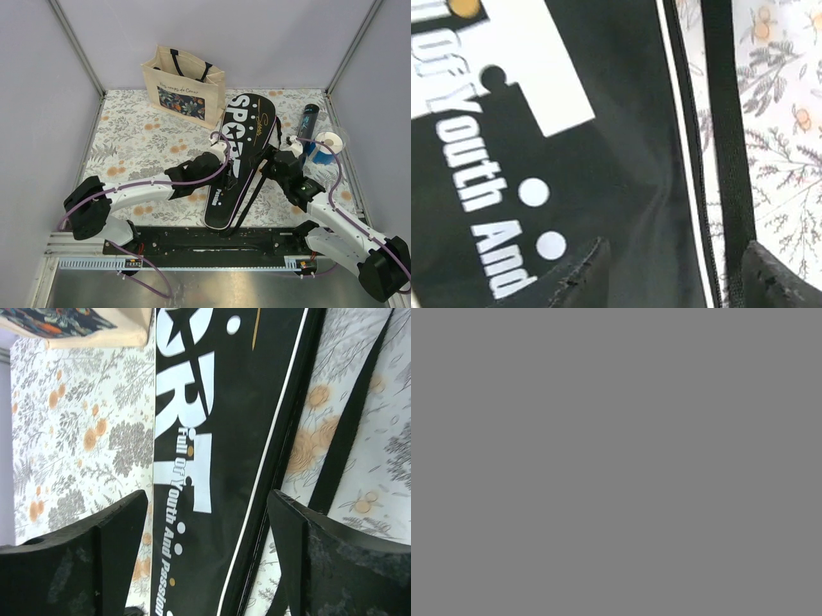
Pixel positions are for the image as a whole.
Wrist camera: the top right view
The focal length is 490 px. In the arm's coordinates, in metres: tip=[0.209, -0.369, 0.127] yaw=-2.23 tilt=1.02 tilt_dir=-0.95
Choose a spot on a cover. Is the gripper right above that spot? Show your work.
Cover: pixel (500, 70)
Going straight down, the gripper lands at: (597, 245)
Offset right in the picture ≈ -0.045 m
Offset up in the picture ≈ 0.075 m
Picture right, in the arm's axes = (cos(yaw), sin(yaw)) = (cos(-2.23), sin(-2.23)) = (-0.612, -0.790)
Picture up, in the arm's axes = (-sin(yaw), cos(yaw)) = (0.790, -0.612)
Move = offset right × picture right + offset up × picture up = -0.045 × (-0.612, -0.790) + 0.075 × (0.790, -0.612) = (0.087, -0.010) m
Goal = tip + move = (0.209, -0.369) + (0.087, -0.010) = (0.296, -0.379) m
Length of the move = √(0.087² + (-0.010)²) = 0.088 m
Lined up (within 0.02 m)? 0.088 ≥ 0.02, so no
